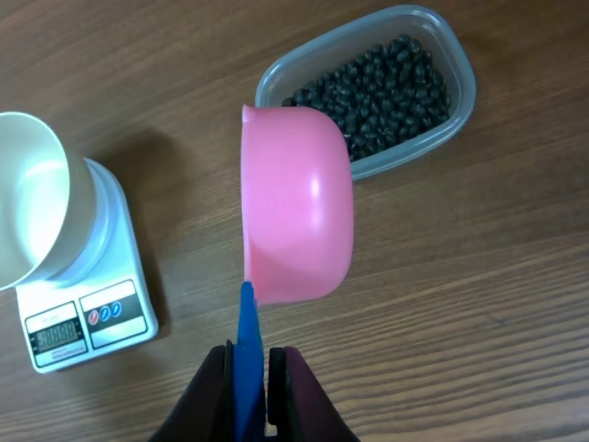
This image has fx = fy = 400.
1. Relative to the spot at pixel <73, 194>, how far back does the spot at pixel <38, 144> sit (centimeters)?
6.0
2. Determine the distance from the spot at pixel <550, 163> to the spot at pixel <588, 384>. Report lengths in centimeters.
17.4
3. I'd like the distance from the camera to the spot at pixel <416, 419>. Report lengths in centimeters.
33.9
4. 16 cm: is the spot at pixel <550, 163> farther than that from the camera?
Yes
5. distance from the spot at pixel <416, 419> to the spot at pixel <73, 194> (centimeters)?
34.6
